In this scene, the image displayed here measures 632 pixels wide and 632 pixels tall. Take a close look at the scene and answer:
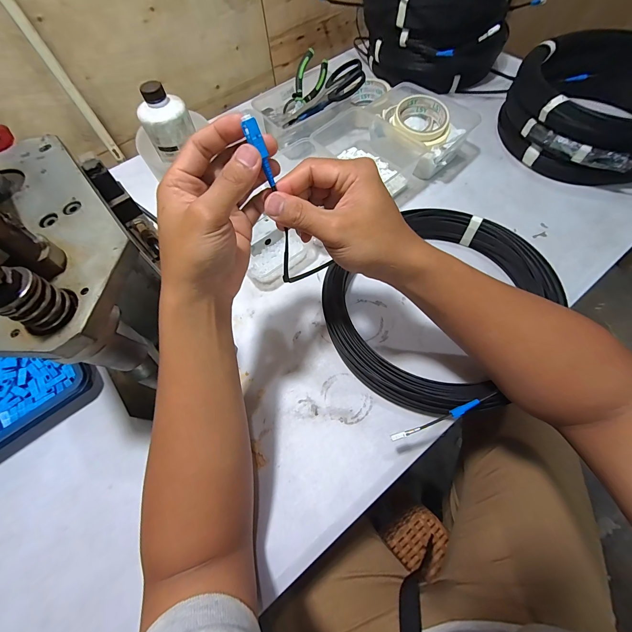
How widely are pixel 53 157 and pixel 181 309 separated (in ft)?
0.691

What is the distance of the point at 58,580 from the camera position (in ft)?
0.993

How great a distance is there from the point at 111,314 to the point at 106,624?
12.26 inches

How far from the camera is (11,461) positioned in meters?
0.366

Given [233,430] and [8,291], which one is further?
[233,430]

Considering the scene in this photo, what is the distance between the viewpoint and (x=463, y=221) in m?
0.437

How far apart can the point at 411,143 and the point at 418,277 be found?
1.124 ft

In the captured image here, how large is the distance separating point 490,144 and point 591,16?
0.893m

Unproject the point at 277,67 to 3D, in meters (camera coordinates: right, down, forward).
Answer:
(-0.103, -0.662, 0.791)

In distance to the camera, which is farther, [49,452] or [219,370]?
[49,452]

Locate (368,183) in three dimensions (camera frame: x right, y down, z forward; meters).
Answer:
(0.040, -0.102, 0.229)

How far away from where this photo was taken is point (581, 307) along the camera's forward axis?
1175mm

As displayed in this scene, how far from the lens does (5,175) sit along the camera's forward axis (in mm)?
266

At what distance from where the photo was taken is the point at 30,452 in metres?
0.370

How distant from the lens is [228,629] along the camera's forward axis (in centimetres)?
19.6

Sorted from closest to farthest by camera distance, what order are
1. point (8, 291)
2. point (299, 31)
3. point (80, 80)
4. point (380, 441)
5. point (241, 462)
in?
point (8, 291) → point (241, 462) → point (380, 441) → point (80, 80) → point (299, 31)

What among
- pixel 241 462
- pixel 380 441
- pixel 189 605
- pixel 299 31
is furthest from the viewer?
pixel 299 31

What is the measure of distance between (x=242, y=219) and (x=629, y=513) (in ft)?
1.284

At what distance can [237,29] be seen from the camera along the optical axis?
2.213 ft

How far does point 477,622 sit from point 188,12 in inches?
43.27

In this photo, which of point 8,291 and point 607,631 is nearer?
point 8,291

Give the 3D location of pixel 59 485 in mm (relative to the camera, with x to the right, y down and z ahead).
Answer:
(-298, 197, 345)

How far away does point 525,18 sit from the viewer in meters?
1.042
